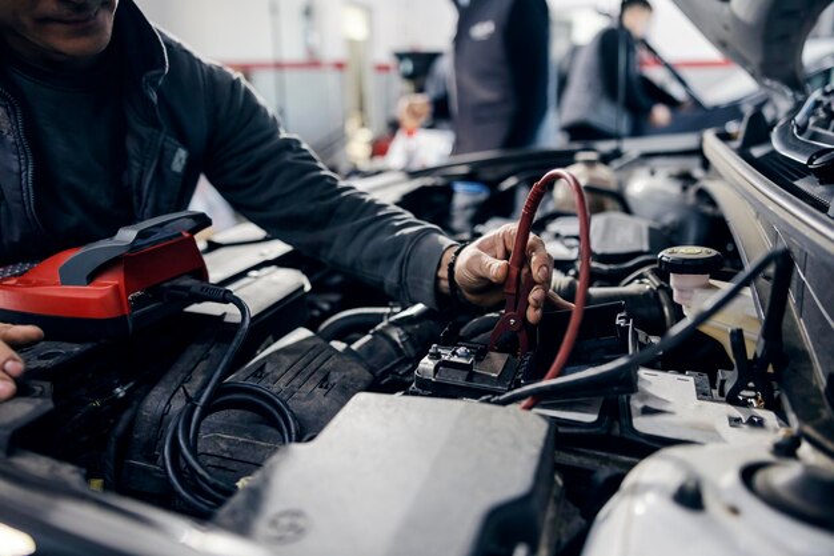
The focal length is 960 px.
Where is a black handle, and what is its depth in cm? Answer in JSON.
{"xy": [129, 244], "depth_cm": 106.5}
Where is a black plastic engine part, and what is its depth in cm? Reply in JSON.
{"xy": [241, 431], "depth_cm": 104.4}
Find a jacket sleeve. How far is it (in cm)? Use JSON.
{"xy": [313, 199], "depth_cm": 138.6}
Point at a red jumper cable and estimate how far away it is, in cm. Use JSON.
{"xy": [526, 282], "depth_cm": 108.0}
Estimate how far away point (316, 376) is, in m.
1.098
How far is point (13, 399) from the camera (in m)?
0.940
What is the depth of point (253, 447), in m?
1.022
